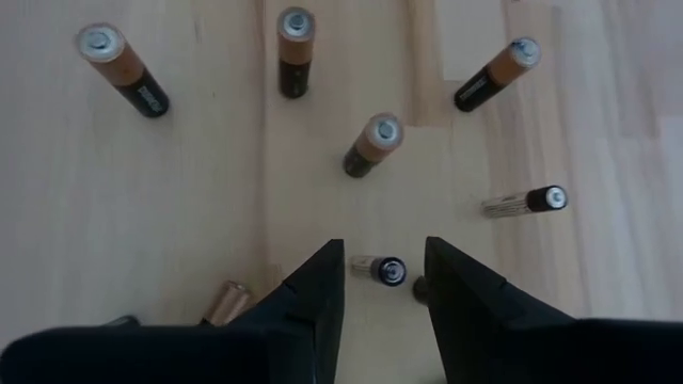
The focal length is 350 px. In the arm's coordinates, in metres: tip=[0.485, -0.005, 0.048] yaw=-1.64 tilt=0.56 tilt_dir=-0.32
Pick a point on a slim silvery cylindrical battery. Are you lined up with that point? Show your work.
Slim silvery cylindrical battery: at (544, 198)
Where the gripper would land: (349, 255)
Offset right in the picture: about 0.073 m
Offset up in the picture: about 0.022 m
Picture right, in the arm's axes = (cos(yaw), sin(yaw)) = (cos(-1.64), sin(-1.64)) = (-0.069, -0.998)
Picture up, in the arm's axes = (-sin(yaw), cos(yaw)) = (0.998, -0.069)
Move = offset right * picture right + offset up * picture up = 0.073 * (-0.069, -0.998) + 0.022 * (0.998, -0.069) = (0.017, -0.074) m
Target = tip + move = (0.485, -0.005) + (0.017, -0.074) = (0.502, -0.079) m
Distance to move = sqrt(0.017^2 + (-0.074)^2) = 0.076 m
Lined up (within 0.02 m)? 0.076 >= 0.02, so no
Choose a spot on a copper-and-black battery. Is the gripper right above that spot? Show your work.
Copper-and-black battery: at (295, 20)
Where the gripper would land: (349, 255)
Offset right in the picture: about -0.029 m
Offset up in the picture: about 0.080 m
Picture right, in the arm's axes = (cos(yaw), sin(yaw)) = (cos(-1.64), sin(-1.64)) = (-0.069, -0.998)
Picture up, in the arm's axes = (-sin(yaw), cos(yaw)) = (0.998, -0.069)
Move = offset right * picture right + offset up * picture up = -0.029 * (-0.069, -0.998) + 0.080 * (0.998, -0.069) = (0.082, 0.023) m
Target = tip + move = (0.485, -0.005) + (0.082, 0.023) = (0.567, 0.018) m
Distance to move = sqrt(0.082^2 + 0.023^2) = 0.085 m
Lined up (within 0.02 m)? 0.085 >= 0.02, so no
